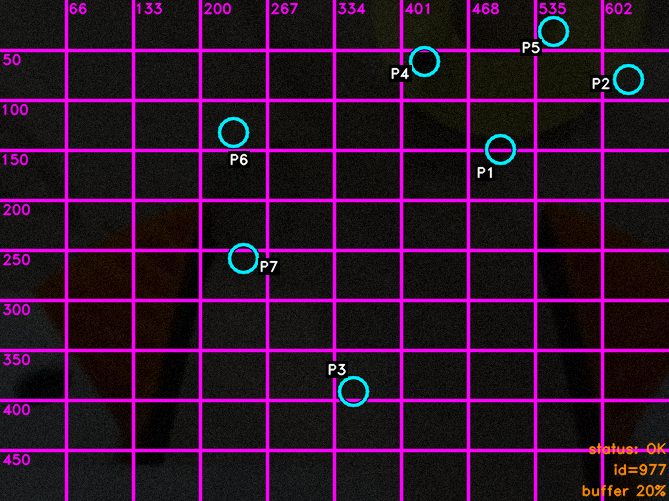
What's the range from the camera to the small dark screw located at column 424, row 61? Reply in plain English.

Judging by eye, the small dark screw located at column 424, row 61 is 22.7 centimetres from the camera.

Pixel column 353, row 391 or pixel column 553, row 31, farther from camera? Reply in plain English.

Between pixel column 353, row 391 and pixel column 553, row 31, the more distant from the lens is pixel column 353, row 391.

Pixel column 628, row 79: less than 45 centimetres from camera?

Yep.

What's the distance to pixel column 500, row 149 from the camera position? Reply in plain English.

The distance between the lens and pixel column 500, row 149 is 25.7 centimetres.

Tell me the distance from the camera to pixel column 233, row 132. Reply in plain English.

The photo places pixel column 233, row 132 at a depth of 26.7 centimetres.

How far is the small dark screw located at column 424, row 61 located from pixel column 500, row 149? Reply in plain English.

A straight line from the small dark screw located at column 424, row 61 to pixel column 500, row 149 would be 5.1 centimetres long.

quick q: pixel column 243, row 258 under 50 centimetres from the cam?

Yep.

